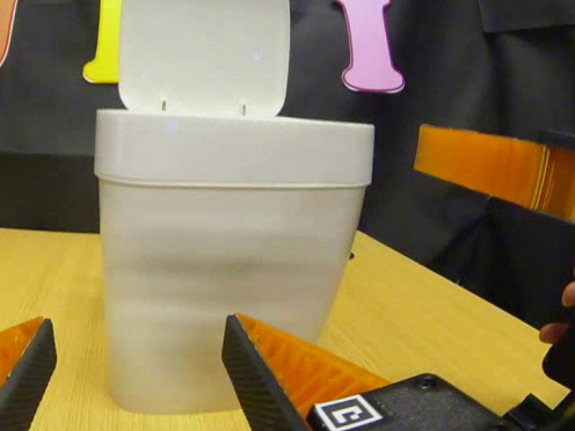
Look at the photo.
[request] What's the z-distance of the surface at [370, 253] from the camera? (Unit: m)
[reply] 0.722 meters, roughly.
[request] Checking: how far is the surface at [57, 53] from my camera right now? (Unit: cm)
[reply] That's 54.8 centimeters.
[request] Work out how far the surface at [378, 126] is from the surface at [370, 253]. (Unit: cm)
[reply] Roughly 32.6 centimeters in a straight line.
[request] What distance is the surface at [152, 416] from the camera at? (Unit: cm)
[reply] Approximately 26.0 centimeters.
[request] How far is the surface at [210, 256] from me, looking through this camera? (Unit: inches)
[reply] About 8.3 inches from the camera.
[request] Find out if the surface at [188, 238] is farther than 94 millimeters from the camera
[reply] Yes.
